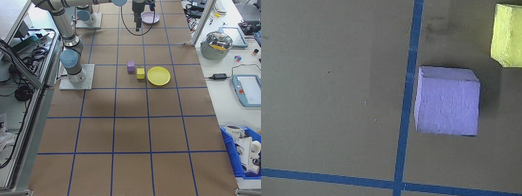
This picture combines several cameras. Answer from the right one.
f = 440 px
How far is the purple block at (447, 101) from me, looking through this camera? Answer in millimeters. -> Around 437 millimeters.
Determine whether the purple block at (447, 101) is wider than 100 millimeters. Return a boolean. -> false
